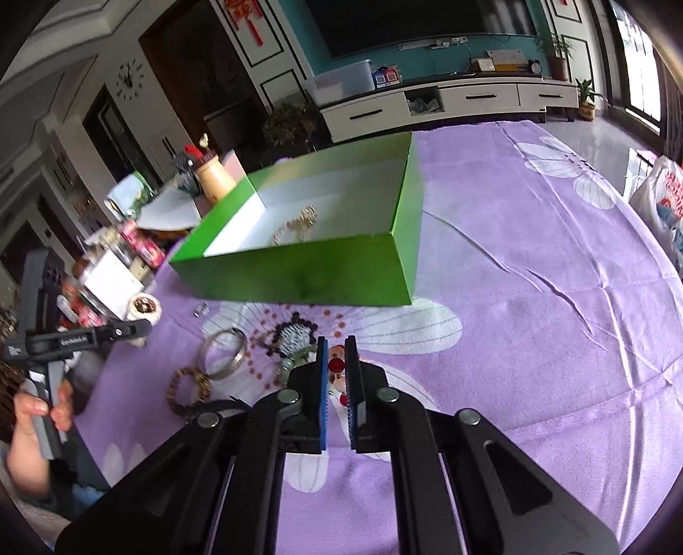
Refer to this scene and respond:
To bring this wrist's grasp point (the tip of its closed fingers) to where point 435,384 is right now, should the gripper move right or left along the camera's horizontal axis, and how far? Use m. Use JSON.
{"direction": "right", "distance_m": 0.062}

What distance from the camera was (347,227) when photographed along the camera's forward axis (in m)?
0.30

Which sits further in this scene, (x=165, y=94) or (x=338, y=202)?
(x=165, y=94)

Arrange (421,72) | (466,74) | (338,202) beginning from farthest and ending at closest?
(421,72) > (466,74) > (338,202)

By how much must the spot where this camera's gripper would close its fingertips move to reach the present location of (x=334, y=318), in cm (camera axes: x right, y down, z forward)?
(-0.4, -0.2, 9.5)

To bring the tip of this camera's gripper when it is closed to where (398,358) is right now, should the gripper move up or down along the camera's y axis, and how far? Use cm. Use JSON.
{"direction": "down", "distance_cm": 2.1}

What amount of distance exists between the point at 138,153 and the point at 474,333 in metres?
3.65

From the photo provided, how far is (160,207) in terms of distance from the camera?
515 mm

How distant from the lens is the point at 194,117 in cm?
205.8

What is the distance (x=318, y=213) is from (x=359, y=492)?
1.064ft

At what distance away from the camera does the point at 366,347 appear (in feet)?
0.63

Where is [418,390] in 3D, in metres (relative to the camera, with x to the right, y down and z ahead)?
(0.052, 0.074, 0.154)

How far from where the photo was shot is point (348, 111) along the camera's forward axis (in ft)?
5.10

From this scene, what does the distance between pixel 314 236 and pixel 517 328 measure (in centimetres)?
24.1

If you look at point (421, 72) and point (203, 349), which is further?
point (421, 72)

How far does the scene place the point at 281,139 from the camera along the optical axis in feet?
6.01

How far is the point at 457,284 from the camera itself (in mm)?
199

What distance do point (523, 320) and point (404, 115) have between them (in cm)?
180.3

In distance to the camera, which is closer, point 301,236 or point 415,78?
point 301,236

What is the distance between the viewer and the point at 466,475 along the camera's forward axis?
46 mm

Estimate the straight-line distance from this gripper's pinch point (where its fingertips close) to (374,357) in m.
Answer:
0.07

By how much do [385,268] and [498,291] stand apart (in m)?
0.10

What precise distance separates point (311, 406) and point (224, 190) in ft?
1.64

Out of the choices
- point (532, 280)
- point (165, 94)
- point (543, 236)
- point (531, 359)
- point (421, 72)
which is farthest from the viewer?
point (165, 94)

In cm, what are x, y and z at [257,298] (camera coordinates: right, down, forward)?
(-8.5, 2.2, 26.8)

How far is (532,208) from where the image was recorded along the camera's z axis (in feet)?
0.72

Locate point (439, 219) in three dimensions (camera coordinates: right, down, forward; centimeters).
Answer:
(10.8, -6.2, 26.1)
